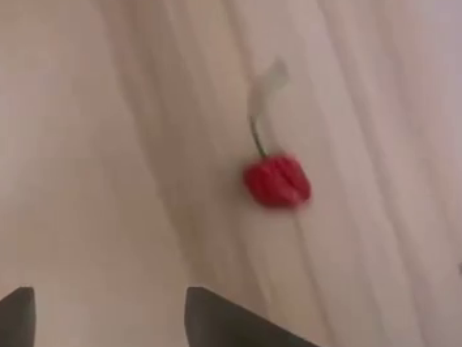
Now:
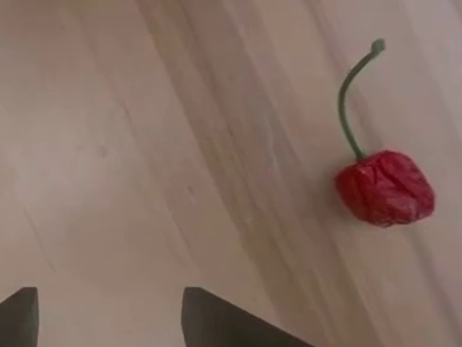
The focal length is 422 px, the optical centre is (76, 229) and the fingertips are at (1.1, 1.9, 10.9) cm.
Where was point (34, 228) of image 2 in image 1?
out of view
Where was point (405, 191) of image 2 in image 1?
[292, 185]
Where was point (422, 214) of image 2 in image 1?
[301, 201]
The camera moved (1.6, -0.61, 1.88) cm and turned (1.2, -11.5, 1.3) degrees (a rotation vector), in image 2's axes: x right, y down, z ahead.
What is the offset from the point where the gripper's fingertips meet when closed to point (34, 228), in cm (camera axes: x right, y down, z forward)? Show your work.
Same point in image 1: out of view, so can't triangulate
Depth by eye ≈ 16.7 cm
Right of the camera = (x - centre x) * depth / focal length = (34 - 76) * 16.7 / 422 = -1.7 cm
Down from the camera = (y - centre y) * depth / focal length = (228 - 229) * 16.7 / 422 = 0.0 cm
From the fingertips = (right, down, depth) - fingertips = (-1.7, 0.0, 16.7) - (1.1, 1.9, 10.9) = (-2.8, -1.9, 5.8) cm
Would closing now pinch that exact spot? no
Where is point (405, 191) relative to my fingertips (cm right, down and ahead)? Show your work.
Same point in image 1: (292, 185)
Lens distortion: small
With the camera's turn undone = (292, 185) rotated by (-1.2, 11.5, -1.3) degrees = (411, 182)
Shift in y = 182 - 191 = -9 px, too small to triangulate
Depth by eye ≈ 12.6 cm
Right of the camera ≈ 10.0 cm
Down from the camera ≈ -1.2 cm
From the fingertips = (right, down, depth) - fingertips = (10.0, -1.2, 12.6) - (1.1, 1.9, 10.9) = (8.9, -3.1, 1.7) cm
Would closing now pinch that exact spot? no
